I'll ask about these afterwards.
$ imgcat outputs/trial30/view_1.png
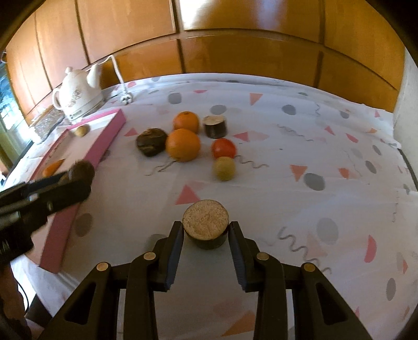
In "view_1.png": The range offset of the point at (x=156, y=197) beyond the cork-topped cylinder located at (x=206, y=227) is 51 mm.
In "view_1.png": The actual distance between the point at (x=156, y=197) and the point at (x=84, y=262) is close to 110 mm.
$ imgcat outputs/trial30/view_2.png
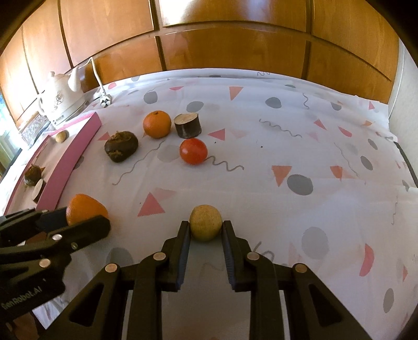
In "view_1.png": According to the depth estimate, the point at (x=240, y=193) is 163 mm from the camera.
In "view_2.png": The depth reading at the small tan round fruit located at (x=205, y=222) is 109 mm.
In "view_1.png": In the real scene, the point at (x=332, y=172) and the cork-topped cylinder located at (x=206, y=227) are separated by 189 mm, point to point.
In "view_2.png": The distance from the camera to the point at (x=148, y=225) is 130 mm.
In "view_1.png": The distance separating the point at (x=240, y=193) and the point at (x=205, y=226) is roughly 65 mm.
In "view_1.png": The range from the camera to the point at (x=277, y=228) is 134 mm.
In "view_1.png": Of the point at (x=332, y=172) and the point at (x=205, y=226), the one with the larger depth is the point at (x=332, y=172).
